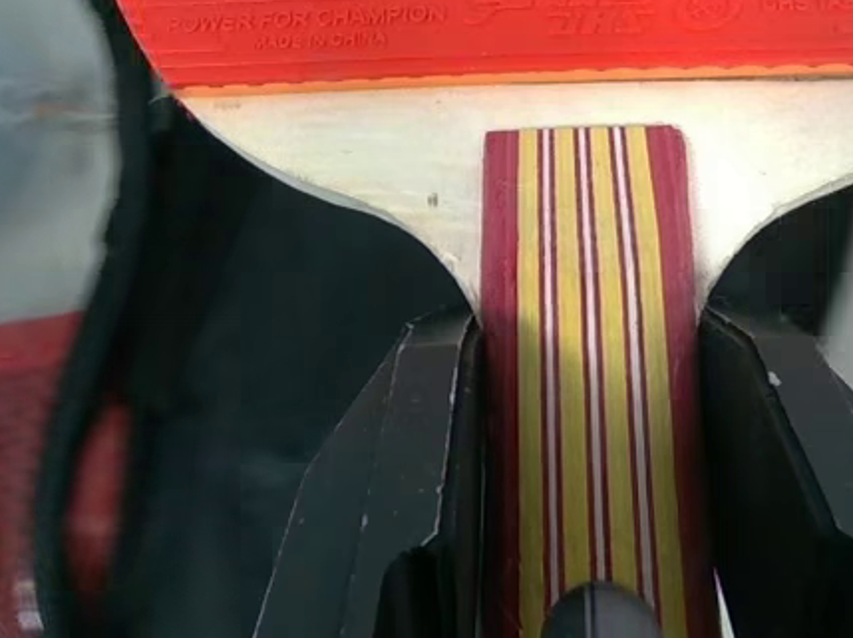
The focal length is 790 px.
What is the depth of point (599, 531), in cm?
7.7
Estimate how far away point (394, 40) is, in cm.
10.2
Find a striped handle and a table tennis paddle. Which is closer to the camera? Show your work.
Striped handle: at (595, 529), depth ≈ 7.7 cm
Table tennis paddle: at (571, 20), depth ≈ 10.2 cm
Depths: 7.7 < 10.2
Answer: striped handle
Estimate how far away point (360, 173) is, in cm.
9.8
